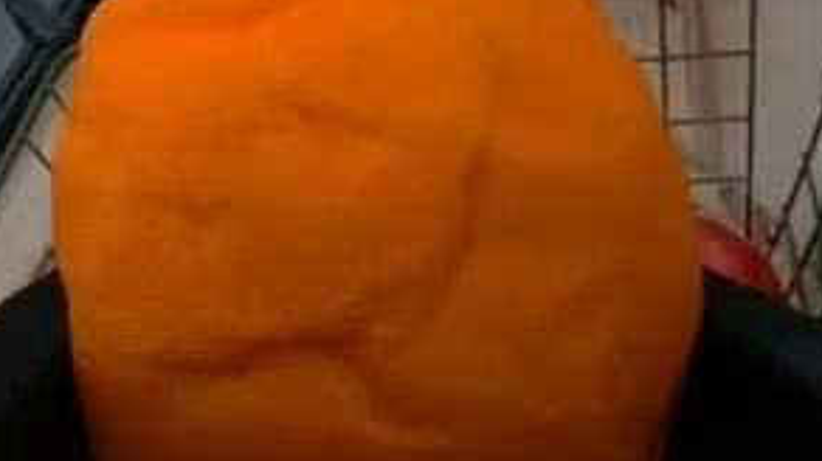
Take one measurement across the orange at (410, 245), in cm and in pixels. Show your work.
Actual size: about 5.5 cm
Opposite edges: (67, 303), (684, 200)
Size in the image = sqrt((684 - 67)^2 + (303 - 200)^2) = 626 px
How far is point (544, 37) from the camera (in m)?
0.081
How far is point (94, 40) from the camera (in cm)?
8.7
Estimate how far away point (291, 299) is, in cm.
7.2
